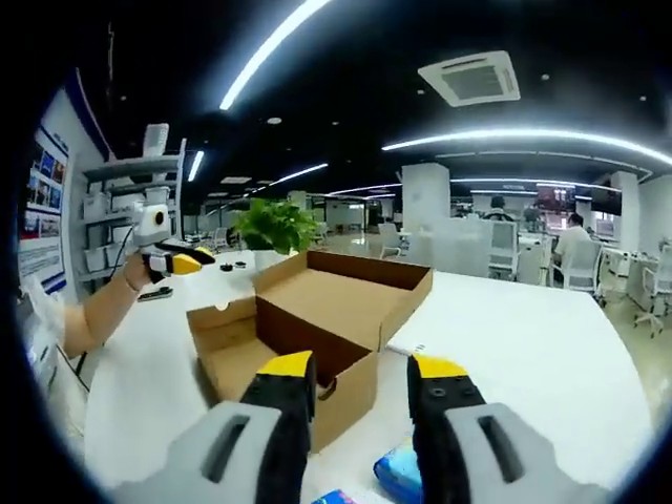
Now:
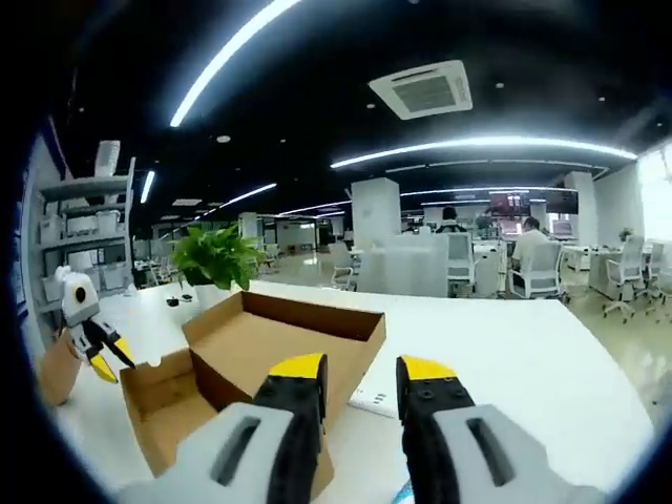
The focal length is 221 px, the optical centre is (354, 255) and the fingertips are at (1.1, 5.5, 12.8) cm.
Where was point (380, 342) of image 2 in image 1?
[425, 293]
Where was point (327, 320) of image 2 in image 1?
[380, 273]
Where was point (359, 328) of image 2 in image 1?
[408, 279]
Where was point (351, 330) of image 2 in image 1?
[400, 281]
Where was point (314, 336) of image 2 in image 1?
[368, 286]
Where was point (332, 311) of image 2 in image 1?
[387, 265]
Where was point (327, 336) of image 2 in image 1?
[379, 286]
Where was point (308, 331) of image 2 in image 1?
[363, 281]
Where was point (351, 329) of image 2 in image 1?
[400, 280]
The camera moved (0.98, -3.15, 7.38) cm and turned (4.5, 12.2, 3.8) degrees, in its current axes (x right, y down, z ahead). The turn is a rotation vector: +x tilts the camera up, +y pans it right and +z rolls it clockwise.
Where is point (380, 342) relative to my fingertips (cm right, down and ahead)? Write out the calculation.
Same point in image 1: (425, 293)
Lens distortion: too large to triangulate
Depth by eye ≈ 23.9 cm
Right of the camera ≈ 3.0 cm
Down from the camera ≈ 10.0 cm
From the fingertips = (right, down, depth) - fingertips = (3.0, 10.0, 23.9) - (1.1, 5.5, 12.8) = (1.9, 4.5, 11.1) cm
If I closed now, would that point be between the fingertips? no
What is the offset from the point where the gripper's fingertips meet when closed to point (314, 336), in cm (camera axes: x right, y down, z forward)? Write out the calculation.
Same point in image 1: (368, 286)
Lens distortion: too large to triangulate
Depth by eye ≈ 29.0 cm
Right of the camera ≈ -5.6 cm
Down from the camera ≈ 11.3 cm
From the fingertips = (right, down, depth) - fingertips = (-5.6, 11.3, 29.0) - (1.1, 5.5, 12.8) = (-6.7, 5.8, 16.2) cm
If I closed now, would that point be between the fingertips? no
